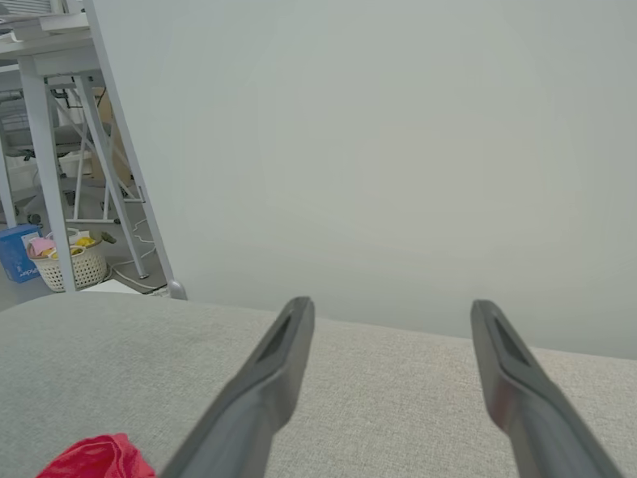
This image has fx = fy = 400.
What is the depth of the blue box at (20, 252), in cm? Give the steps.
Actual span ≈ 21.6 cm
Opposite edges: (13, 227), (29, 279)
Span in the image = √((29 − 13)² + (279 − 227)²) = 54 px
Distance from the camera = focal length × actual span / span in the image = 400 × 21.6 / 54 = 160.0 cm
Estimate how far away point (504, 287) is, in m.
0.599
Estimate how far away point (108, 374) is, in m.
0.398
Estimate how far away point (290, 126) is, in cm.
62.3
